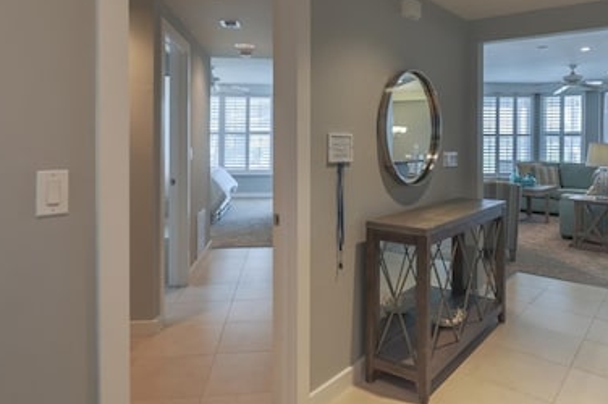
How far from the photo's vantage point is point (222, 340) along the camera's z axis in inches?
125

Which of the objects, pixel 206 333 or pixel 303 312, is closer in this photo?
pixel 303 312

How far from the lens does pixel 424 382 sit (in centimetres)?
231

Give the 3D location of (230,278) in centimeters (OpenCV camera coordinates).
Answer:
(-70, 72, 452)

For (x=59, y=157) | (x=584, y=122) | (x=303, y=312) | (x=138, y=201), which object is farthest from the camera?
(x=584, y=122)

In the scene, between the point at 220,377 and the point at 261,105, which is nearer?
the point at 220,377

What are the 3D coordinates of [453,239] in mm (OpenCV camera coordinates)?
(1005, 244, 2923)

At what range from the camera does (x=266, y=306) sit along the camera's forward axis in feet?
12.3

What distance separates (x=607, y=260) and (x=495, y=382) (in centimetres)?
325

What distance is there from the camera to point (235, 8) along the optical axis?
135 inches

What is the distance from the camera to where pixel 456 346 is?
2610 millimetres

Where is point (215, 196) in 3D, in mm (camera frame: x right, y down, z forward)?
(-1474, -136, 7779)

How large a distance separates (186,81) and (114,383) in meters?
3.21

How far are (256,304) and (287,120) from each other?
2146 millimetres

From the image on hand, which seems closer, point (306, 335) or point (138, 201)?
point (306, 335)

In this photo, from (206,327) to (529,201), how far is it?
6100mm

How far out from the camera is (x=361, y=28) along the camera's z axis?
2.33 metres

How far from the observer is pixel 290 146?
206 cm

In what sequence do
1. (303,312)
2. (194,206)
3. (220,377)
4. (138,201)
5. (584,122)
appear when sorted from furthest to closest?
(584,122), (194,206), (138,201), (220,377), (303,312)

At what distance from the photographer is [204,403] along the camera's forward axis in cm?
245

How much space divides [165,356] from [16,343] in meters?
1.76

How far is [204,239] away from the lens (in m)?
5.41

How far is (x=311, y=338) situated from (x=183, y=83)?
113 inches
